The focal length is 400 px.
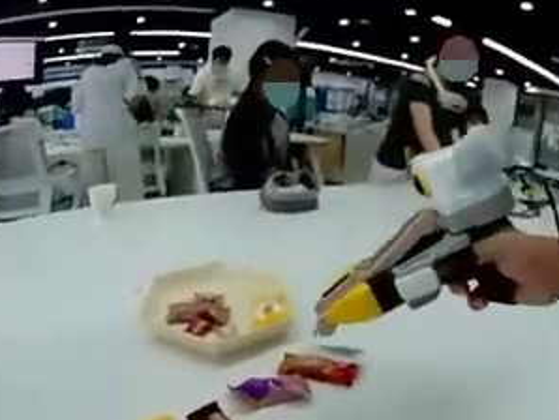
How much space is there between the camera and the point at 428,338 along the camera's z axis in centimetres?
47.7

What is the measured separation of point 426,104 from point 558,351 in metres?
1.249

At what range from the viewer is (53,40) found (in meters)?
5.134

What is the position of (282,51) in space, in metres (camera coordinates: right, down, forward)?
(-0.003, -0.608, 1.439)

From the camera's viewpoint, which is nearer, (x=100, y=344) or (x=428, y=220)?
(x=428, y=220)

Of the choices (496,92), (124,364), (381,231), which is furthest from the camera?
(496,92)

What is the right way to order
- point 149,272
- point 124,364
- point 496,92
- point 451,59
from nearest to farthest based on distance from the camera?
point 124,364 < point 149,272 < point 451,59 < point 496,92

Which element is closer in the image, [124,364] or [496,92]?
[124,364]

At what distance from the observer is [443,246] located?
298 millimetres

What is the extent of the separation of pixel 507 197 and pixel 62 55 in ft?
21.826

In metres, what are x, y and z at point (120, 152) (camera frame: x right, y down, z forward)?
(-0.966, -0.374, 2.286)

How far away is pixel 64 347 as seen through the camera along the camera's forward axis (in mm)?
424

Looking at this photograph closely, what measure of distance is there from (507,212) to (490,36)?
221.62 inches

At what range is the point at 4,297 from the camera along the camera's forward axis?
53.6 cm

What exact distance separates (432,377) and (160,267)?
48.1 cm

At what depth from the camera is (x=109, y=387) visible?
36.6 centimetres

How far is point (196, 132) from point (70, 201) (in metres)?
1.146

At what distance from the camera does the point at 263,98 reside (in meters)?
1.479

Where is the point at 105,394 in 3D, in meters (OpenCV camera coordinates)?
(-0.187, 0.181, 0.354)

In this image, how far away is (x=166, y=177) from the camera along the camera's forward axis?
3.064 m

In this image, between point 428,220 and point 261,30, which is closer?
point 428,220

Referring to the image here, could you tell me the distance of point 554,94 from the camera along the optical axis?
459.0 centimetres

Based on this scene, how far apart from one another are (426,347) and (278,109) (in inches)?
47.43
